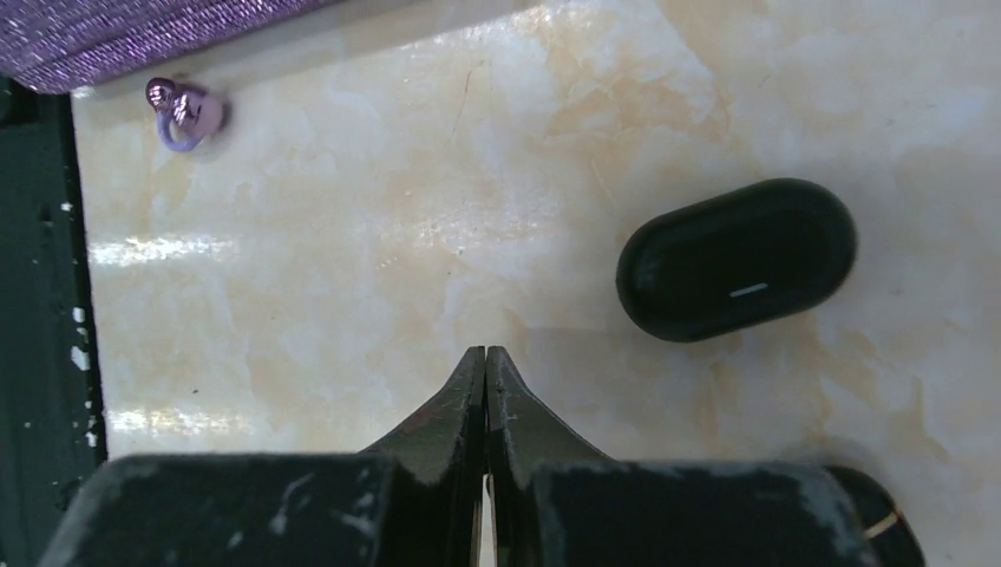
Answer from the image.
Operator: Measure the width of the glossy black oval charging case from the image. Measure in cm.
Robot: 3.8 centimetres
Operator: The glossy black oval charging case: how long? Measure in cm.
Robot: 6.6 centimetres
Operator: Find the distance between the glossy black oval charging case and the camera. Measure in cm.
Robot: 14.1 centimetres
